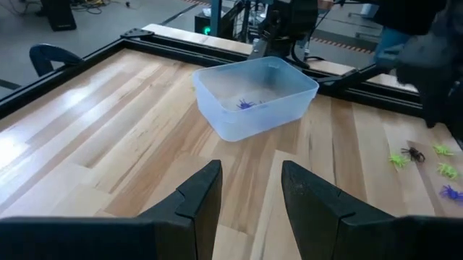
[request] Looking through the wrist camera, do I go up or down to face the small purple spider at <449, 193> head-on? Answer in a sentence.
[reply] To line up on the small purple spider at <449, 193>, the camera view shows the gripper should go down.
[request] Sideways adjustment for the spiky yellow-green plastic spider at <398, 159>? Roughly is fine. Answer in a sentence.
[reply] Seen from the wrist camera, the spiky yellow-green plastic spider at <398, 159> is offset from the fingertips by 26 cm right.
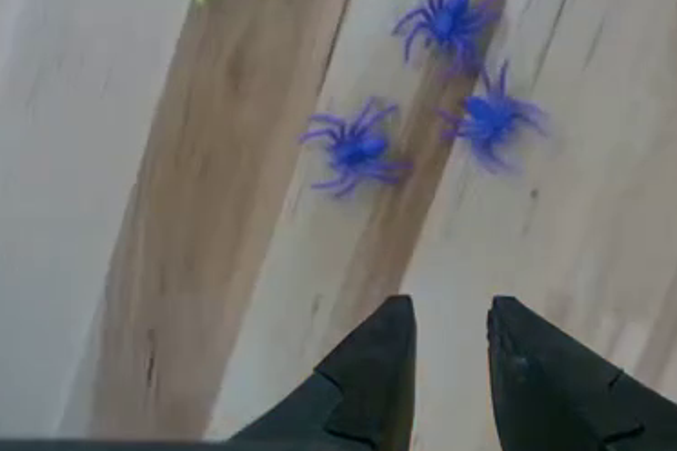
[request] Looking through the wrist camera, do I go up or down to face the purple spider at <355, 148> head-on? Answer in a sentence.
[reply] To line up on the purple spider at <355, 148>, the camera view shows the gripper should go up.
